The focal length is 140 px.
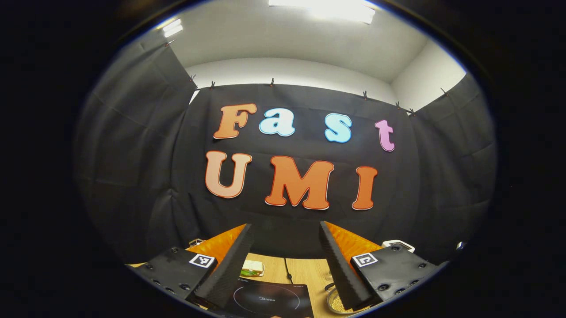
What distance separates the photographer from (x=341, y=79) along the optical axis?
1.988 m

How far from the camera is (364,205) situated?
652mm

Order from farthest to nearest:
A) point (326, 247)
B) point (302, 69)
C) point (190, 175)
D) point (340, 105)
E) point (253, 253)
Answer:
point (302, 69) > point (340, 105) > point (190, 175) > point (253, 253) > point (326, 247)

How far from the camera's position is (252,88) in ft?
3.470

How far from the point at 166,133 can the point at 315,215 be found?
1108 millimetres

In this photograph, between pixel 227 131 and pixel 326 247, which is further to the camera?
pixel 227 131

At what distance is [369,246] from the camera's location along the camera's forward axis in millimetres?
76

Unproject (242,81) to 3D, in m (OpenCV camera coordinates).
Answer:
(-0.723, -1.621, 2.075)

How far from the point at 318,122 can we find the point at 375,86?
2338 millimetres

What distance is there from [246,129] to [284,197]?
1.735ft

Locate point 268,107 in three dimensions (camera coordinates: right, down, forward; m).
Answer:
(-0.100, -0.426, 0.932)

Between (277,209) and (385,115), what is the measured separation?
1.106 m

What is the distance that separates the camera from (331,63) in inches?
81.49

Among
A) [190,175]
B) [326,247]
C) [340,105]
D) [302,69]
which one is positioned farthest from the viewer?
[302,69]

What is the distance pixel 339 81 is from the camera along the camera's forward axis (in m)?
1.972

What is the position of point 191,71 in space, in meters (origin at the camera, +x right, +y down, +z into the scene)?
(-2.375, -2.637, 2.320)

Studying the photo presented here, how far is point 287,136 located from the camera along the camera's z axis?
824 millimetres

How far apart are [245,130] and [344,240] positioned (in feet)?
2.854

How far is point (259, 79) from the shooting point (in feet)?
6.800

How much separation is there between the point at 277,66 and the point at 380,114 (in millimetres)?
2301

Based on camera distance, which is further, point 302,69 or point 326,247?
point 302,69

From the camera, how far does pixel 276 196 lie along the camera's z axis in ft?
2.325

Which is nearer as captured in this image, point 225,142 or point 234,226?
point 234,226
